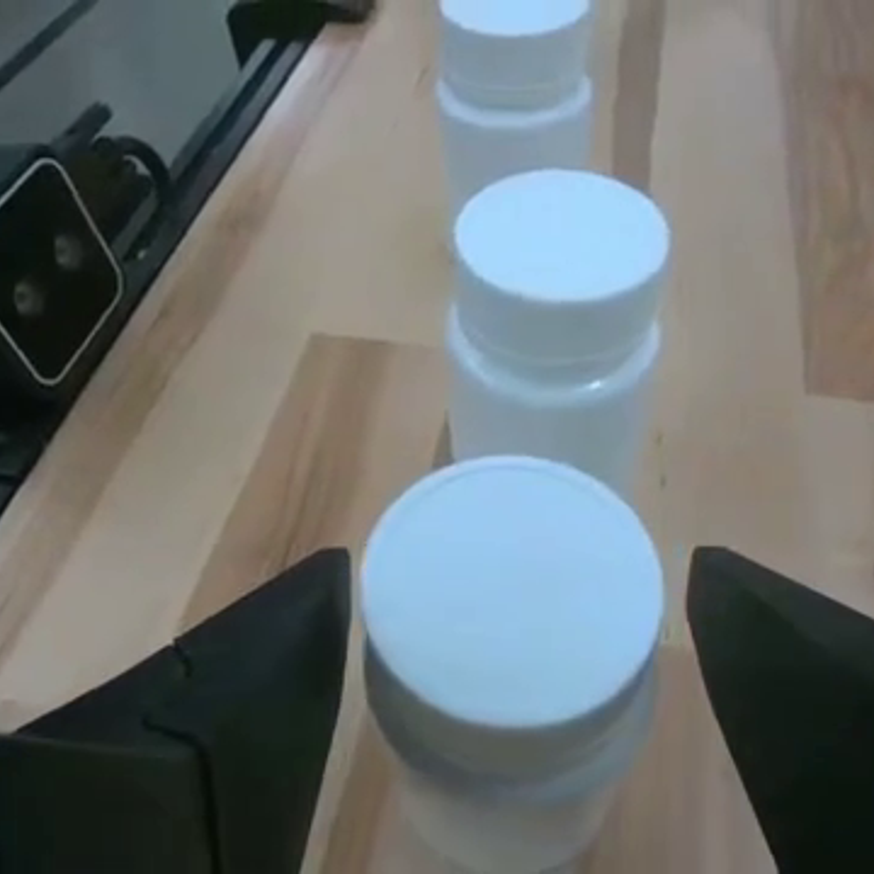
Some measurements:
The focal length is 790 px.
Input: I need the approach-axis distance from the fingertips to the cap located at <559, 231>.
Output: 3.8 cm
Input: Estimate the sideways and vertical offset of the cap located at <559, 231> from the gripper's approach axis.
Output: 0.8 cm right; 4.3 cm up
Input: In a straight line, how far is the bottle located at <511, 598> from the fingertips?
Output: 2.0 cm
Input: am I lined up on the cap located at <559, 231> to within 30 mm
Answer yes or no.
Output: no
